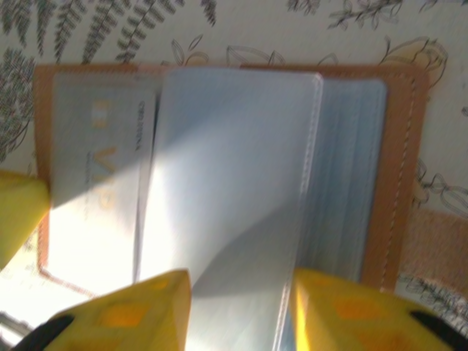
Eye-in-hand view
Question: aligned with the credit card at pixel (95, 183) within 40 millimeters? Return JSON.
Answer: {"estimate": false}

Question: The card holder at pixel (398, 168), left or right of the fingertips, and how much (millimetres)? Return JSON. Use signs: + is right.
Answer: {"right_mm": 47}

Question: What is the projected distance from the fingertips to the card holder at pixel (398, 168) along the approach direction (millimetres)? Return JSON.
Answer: {"estimate_mm": 7}

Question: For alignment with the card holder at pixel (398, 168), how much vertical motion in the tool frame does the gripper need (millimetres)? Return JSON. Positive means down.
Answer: {"down_mm": -38}

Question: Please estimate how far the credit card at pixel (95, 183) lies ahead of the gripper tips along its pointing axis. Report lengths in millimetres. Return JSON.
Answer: {"estimate_mm": 38}

